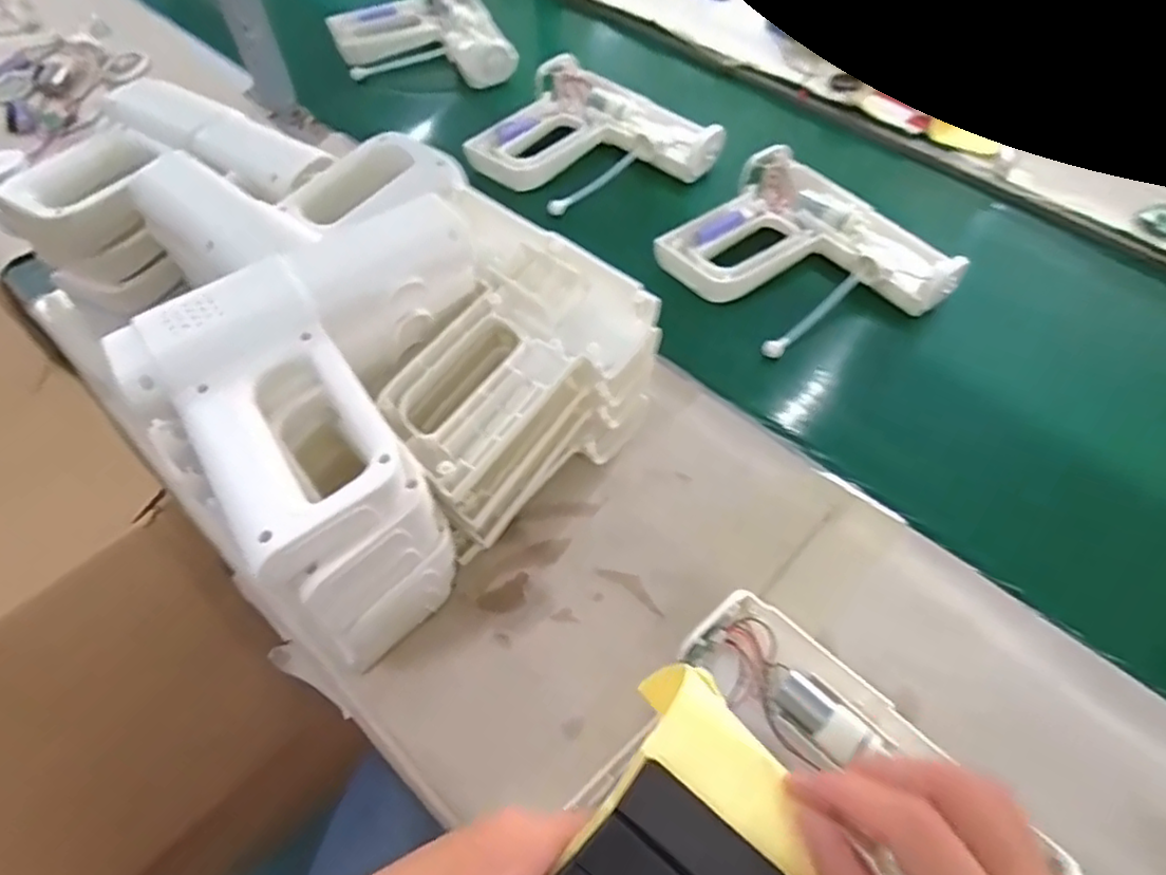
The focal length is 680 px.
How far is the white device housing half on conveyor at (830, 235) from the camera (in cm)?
61.5
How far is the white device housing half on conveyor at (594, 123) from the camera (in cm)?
70.3
